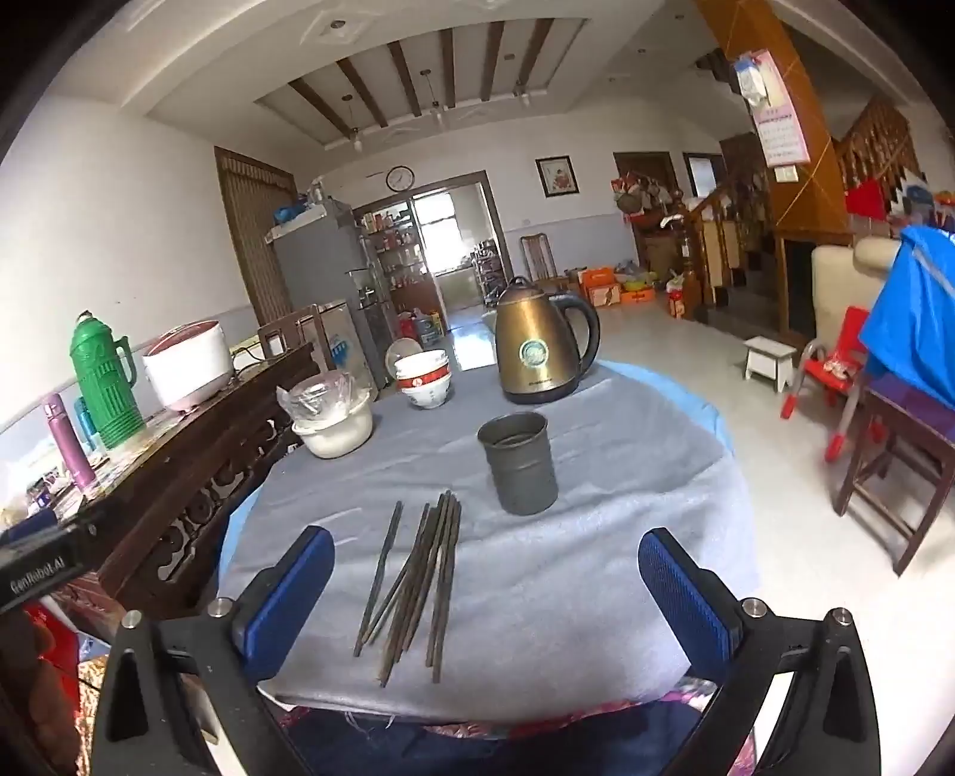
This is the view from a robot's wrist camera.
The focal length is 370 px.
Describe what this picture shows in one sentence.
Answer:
A gripper faces a cloth-covered table holding a kettle, a dark cup, bowls and a bunch of thin sticks, in a large home interior with a staircase and a fridge behind it.
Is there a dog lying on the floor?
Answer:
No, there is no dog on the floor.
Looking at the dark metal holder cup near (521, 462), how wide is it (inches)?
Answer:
2.9
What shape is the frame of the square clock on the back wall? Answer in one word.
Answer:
Round
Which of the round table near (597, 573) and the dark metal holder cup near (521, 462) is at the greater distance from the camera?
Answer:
dark metal holder cup
